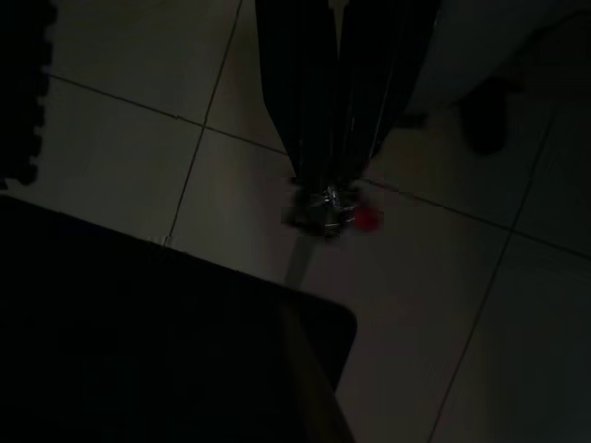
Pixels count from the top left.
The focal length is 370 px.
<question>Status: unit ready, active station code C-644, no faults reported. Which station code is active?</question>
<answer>C-644</answer>
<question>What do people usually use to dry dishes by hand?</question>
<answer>A dish towel</answer>
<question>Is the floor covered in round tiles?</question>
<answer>No, the tiles have straight edges.</answer>
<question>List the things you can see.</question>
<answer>Tiled floor, dark gripper fingers, small red object, large black flat shape, dark jagged-edged shape</answer>
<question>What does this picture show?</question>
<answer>It is a very dark view of a tiled floor, with dark gripper fingers at the top, a small red thing near their tips, and a large black shape at the lower left.</answer>
<question>Judging by depth only, is the point at <224, 16> nearer to the viewer than the point at pixel <323, 211>? Write 1 for yes and 0 for no.</question>
<answer>0</answer>
<question>Checking: how far is the point at <211, 86> from my camera right now, in m? No need to be exact. Just the number.</question>
<answer>0.66</answer>
